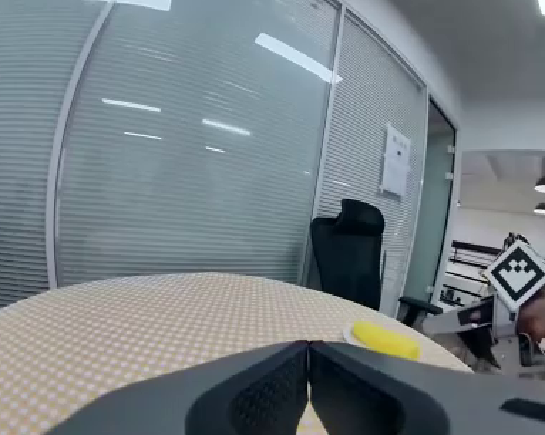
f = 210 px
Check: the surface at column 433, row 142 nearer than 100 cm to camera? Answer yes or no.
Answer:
No.
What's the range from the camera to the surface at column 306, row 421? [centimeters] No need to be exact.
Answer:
20 cm.
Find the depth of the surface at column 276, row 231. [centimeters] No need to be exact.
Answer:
100 cm.
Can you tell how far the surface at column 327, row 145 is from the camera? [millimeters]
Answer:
1077 mm.
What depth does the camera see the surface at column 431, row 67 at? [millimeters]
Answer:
1551 mm.
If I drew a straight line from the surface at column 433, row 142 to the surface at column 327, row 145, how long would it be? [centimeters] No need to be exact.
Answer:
188 cm.
